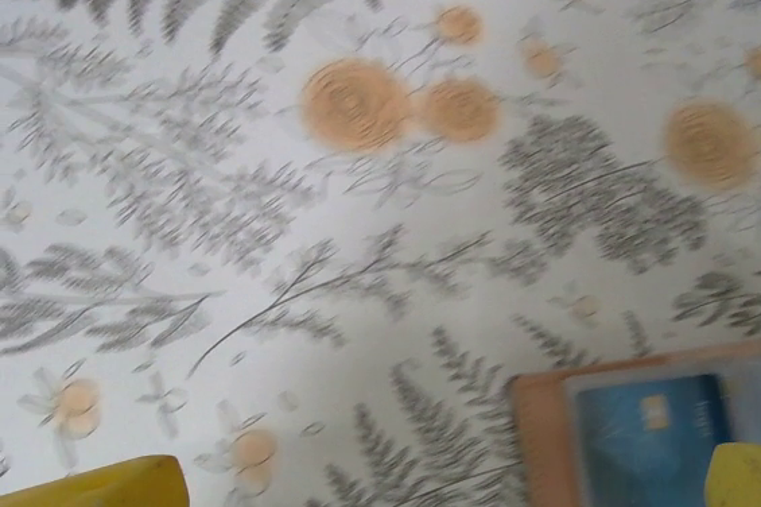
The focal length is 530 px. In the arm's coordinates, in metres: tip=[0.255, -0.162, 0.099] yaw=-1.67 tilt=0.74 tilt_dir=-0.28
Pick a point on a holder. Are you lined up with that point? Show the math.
Holder: at (546, 500)
Spot straight below the gripper: (402, 455)
Error right in the image ≈ 0.048 m
Error up in the image ≈ -0.016 m
Image right, in the arm's axes = (cos(yaw), sin(yaw)) = (cos(-1.67), sin(-1.67)) = (-0.099, -0.995)
Image up, in the arm's axes = (-sin(yaw), cos(yaw)) = (0.995, -0.099)
Move = error right × image right + error up × image up = 0.048 × (-0.099, -0.995) + (-0.016) × (0.995, -0.099) = (-0.021, -0.046) m
Goal = tip + move = (0.255, -0.162) + (-0.021, -0.046) = (0.234, -0.208) m
Length of the move = √((-0.021)² + (-0.046)²) = 0.051 m
Lined up (within 0.02 m)? 0.051 ≥ 0.02, so no
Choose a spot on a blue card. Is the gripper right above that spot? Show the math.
Blue card: at (656, 488)
Spot straight below the gripper: (402, 455)
Error right in the image ≈ 0.083 m
Error up in the image ≈ -0.012 m
Image right, in the arm's axes = (cos(yaw), sin(yaw)) = (cos(-1.67), sin(-1.67)) = (-0.099, -0.995)
Image up, in the arm's axes = (-sin(yaw), cos(yaw)) = (0.995, -0.099)
Move = error right × image right + error up × image up = 0.083 × (-0.099, -0.995) + (-0.012) × (0.995, -0.099) = (-0.020, -0.081) m
Goal = tip + move = (0.255, -0.162) + (-0.020, -0.081) = (0.235, -0.243) m
Length of the move = √((-0.020)² + (-0.081)²) = 0.083 m
Lined up (within 0.02 m)? 0.083 ≥ 0.02, so no
